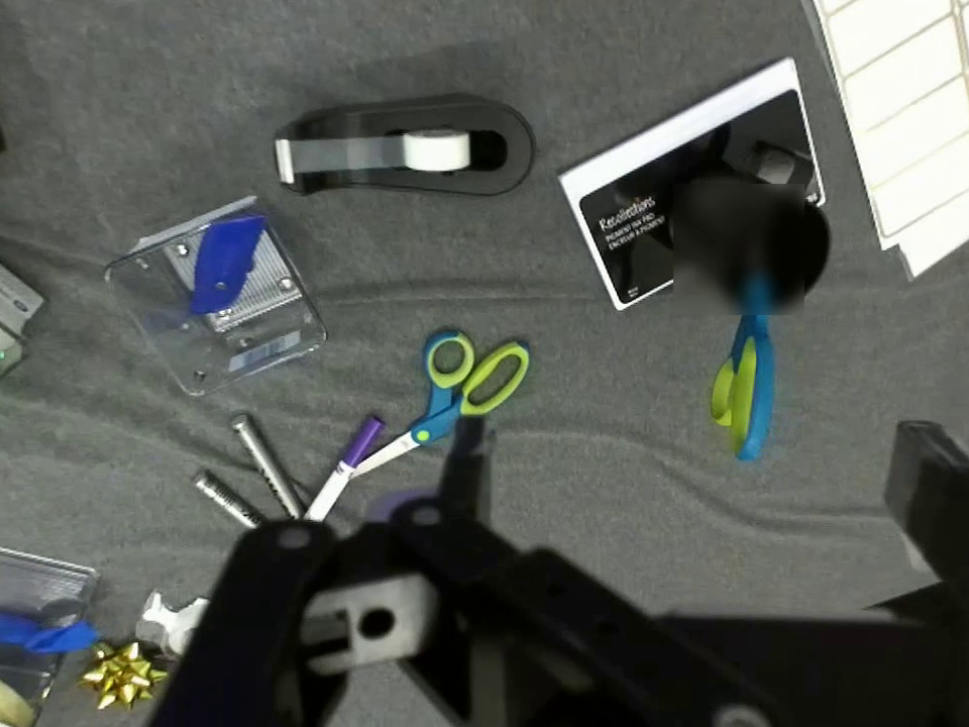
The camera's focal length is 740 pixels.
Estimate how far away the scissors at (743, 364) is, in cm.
52.1
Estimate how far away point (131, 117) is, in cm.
48.5
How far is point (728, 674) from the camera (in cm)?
7.4
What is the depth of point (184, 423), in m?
0.59
